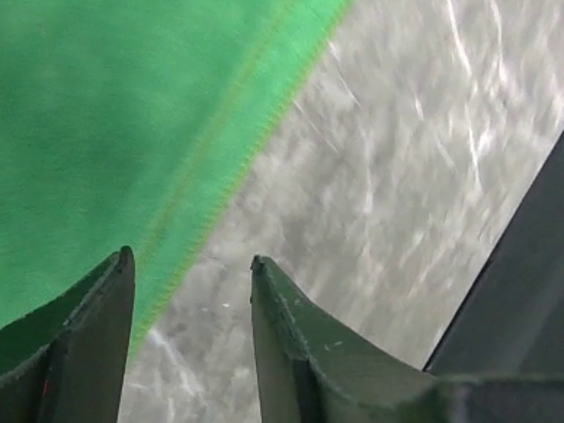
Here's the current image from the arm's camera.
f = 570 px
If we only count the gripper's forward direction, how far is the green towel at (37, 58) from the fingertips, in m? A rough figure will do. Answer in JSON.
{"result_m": 0.08}
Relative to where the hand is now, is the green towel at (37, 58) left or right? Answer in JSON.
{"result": "left"}
